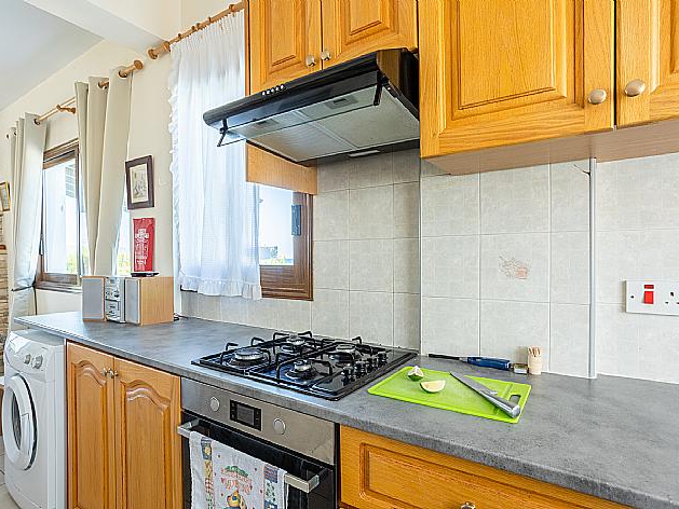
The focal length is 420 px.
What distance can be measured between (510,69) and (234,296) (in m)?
1.54

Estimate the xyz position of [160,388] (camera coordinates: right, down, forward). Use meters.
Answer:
(-0.62, 0.47, 1.49)

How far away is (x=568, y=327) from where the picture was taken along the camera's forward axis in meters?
1.22

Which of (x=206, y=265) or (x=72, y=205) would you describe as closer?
(x=206, y=265)

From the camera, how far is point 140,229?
2649 millimetres

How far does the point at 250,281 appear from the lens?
1.98 metres

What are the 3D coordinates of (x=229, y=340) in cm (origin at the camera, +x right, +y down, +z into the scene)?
(-47, 37, 182)

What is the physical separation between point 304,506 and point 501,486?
0.53 m

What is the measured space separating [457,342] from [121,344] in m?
1.33

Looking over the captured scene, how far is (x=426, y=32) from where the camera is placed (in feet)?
3.70

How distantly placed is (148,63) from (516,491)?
2855 mm

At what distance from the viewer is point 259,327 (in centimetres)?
207

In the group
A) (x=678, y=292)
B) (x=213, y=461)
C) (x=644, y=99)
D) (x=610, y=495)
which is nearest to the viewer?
(x=610, y=495)

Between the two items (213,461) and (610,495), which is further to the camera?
(213,461)

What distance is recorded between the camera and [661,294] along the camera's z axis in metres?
1.10

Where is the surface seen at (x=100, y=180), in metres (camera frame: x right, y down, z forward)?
(-1.65, -0.51, 2.99)

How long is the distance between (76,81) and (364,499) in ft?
12.5

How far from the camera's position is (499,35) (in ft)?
3.31

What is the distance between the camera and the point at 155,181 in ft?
8.46

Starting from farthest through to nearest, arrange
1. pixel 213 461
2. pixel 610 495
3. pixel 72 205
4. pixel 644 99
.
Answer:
pixel 72 205, pixel 213 461, pixel 644 99, pixel 610 495

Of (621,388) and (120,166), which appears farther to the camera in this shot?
(120,166)

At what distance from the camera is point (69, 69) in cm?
352

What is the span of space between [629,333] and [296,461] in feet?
3.19
